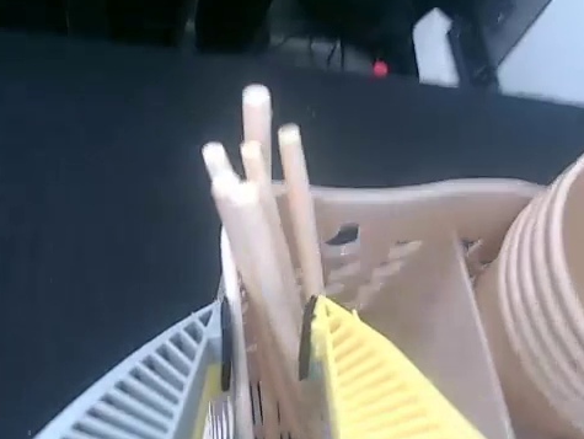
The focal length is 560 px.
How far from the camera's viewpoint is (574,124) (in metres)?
0.422

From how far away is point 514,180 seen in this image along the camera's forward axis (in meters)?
0.383

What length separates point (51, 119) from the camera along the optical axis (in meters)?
0.329

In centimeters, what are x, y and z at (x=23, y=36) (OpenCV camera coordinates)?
(-17.0, -11.6, 35.9)

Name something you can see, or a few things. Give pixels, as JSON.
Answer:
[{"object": "chopsticks", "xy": [262, 212]}, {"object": "basket", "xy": [398, 209]}]

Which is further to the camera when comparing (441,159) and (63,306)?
(441,159)

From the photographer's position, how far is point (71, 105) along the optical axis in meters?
0.337

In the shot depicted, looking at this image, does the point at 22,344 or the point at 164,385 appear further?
the point at 22,344

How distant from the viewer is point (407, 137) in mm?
382

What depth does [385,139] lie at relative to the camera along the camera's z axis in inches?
14.81

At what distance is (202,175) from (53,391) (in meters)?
0.142

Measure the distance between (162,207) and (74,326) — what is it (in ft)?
0.265

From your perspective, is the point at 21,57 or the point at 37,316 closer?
the point at 37,316

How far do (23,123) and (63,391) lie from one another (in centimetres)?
15.9

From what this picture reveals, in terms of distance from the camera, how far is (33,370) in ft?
0.849

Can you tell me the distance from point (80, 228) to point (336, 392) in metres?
0.235

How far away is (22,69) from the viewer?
1.130 feet

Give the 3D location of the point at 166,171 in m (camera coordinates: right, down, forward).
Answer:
(-0.074, -0.028, 0.328)
